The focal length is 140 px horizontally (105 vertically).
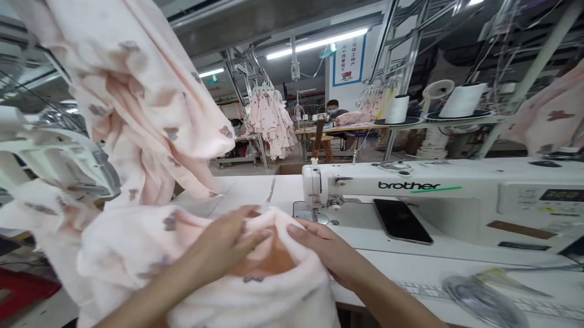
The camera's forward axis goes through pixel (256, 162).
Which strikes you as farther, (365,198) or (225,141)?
(365,198)

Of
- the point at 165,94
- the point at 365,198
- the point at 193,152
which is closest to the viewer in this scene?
the point at 165,94

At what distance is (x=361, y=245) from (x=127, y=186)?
628mm

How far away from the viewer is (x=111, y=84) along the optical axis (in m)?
0.293

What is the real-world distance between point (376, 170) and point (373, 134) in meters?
2.443

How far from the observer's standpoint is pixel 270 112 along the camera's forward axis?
1.761m

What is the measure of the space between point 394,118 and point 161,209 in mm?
710

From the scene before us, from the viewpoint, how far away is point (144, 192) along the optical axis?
39.4 cm

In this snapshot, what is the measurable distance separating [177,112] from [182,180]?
0.228 m

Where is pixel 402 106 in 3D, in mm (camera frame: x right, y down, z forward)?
(451, -230, 441)

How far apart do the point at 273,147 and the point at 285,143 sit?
0.190m

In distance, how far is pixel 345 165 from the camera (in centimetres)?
33.4

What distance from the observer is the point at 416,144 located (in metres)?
2.268

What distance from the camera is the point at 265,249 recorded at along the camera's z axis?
226 millimetres

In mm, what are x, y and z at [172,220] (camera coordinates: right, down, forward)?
(-117, 108, 198)

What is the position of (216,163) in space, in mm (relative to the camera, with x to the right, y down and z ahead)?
(-770, 34, 2686)

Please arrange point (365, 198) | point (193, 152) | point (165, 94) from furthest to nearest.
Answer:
point (365, 198) → point (193, 152) → point (165, 94)

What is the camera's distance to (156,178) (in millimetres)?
395

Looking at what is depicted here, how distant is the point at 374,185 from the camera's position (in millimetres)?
287

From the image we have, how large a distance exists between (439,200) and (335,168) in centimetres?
24.9

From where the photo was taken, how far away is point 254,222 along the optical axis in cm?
21.1
